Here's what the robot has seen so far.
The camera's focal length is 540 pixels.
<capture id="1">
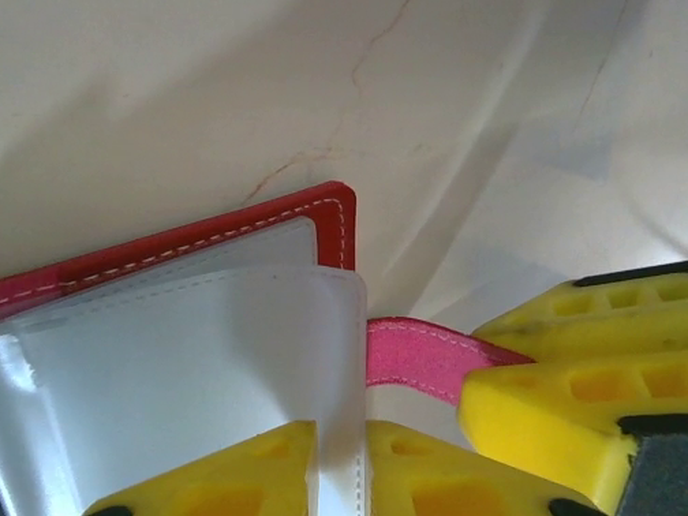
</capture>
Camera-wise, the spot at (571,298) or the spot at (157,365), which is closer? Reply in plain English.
The spot at (157,365), I think.

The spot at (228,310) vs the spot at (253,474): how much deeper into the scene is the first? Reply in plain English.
Roughly 0.025 m farther from the camera.

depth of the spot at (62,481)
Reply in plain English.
0.083 m or so.

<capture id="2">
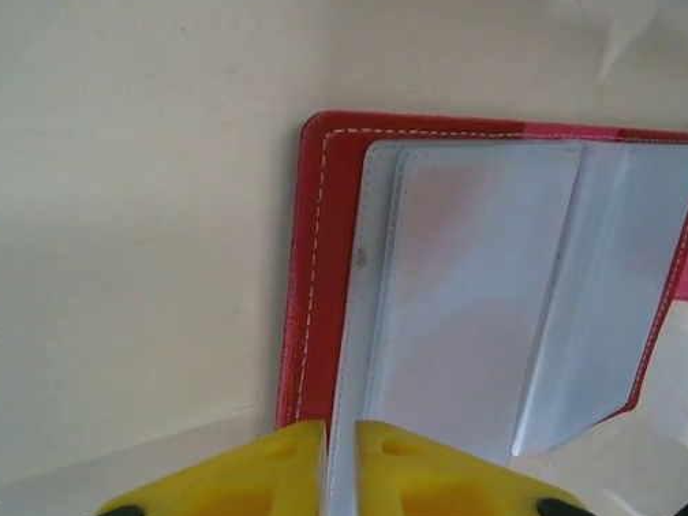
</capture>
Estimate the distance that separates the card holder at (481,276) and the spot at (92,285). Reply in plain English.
0.080 m or so.

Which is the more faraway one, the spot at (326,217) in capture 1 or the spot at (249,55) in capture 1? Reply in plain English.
It's the spot at (326,217) in capture 1.

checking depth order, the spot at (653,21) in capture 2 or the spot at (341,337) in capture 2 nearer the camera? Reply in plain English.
The spot at (341,337) in capture 2 is in front.

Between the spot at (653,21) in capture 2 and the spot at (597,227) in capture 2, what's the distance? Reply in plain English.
Looks like 0.057 m.

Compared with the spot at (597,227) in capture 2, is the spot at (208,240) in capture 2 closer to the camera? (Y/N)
Y

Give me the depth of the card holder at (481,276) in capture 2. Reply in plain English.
Approximately 0.121 m.

